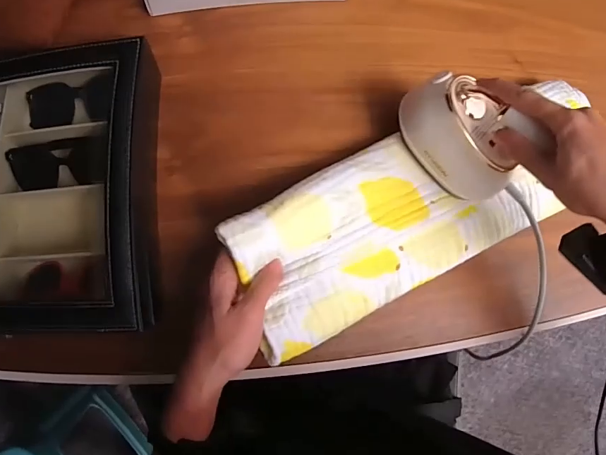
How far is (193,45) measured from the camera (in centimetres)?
42.8

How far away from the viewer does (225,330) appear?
1.081 feet

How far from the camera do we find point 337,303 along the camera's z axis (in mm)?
389

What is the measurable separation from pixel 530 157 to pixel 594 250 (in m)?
0.090

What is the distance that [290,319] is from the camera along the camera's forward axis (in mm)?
371

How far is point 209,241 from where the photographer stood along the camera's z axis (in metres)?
0.418

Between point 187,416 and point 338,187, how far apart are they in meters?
0.237

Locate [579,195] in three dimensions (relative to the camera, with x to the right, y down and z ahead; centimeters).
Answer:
(19.6, -2.3, 26.5)

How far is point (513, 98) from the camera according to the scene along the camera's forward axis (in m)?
0.297

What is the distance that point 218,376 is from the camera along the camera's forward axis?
0.325 meters

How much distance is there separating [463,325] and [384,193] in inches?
6.71

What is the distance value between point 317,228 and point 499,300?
0.223m

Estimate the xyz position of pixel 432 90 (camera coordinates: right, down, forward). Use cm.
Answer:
(11.1, -12.2, 35.9)

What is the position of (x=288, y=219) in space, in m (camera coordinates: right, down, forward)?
(-0.012, -0.007, 0.370)

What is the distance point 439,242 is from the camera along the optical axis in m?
0.408

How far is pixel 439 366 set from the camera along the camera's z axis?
53.6 cm

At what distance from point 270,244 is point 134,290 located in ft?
0.397
